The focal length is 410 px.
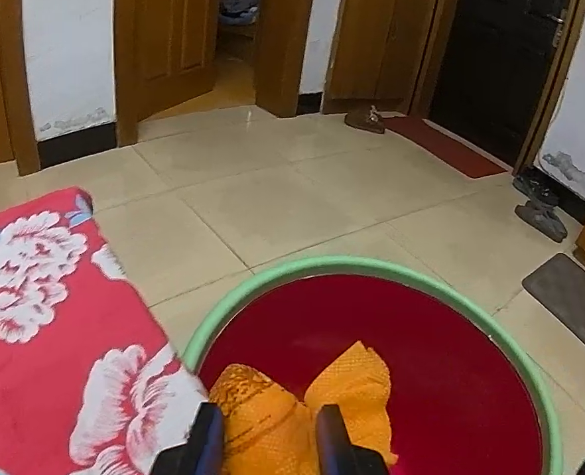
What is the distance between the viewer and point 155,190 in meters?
1.404

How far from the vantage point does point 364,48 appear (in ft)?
7.163

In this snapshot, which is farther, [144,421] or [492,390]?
[492,390]

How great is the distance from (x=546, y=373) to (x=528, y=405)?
0.942m

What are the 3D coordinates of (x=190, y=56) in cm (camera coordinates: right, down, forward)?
(-56.4, -106.9, 214.8)

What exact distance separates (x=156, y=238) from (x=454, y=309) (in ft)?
3.411

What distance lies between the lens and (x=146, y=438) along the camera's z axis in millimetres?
156

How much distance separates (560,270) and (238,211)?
4.151 ft

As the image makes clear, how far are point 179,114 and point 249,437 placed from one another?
7.103 feet

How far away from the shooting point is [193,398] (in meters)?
0.177

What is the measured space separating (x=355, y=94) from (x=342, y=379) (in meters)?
2.454

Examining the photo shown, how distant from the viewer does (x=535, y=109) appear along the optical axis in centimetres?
202.3

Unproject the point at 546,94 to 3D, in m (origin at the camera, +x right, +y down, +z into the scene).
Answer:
(1.389, -0.857, 1.854)

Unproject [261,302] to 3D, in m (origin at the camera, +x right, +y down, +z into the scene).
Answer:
(-0.022, 0.045, 0.281)

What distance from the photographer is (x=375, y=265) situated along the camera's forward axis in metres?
0.304

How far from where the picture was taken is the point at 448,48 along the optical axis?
7.860 feet

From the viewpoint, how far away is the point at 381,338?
326mm

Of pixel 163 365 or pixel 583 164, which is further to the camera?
pixel 583 164

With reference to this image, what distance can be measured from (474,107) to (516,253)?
134.7cm

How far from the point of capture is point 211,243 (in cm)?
119.3

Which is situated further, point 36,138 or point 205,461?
point 36,138

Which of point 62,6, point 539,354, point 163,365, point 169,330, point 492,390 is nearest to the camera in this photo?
point 163,365

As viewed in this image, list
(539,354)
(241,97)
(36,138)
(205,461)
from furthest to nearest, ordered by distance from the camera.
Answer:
(241,97) > (36,138) > (539,354) > (205,461)
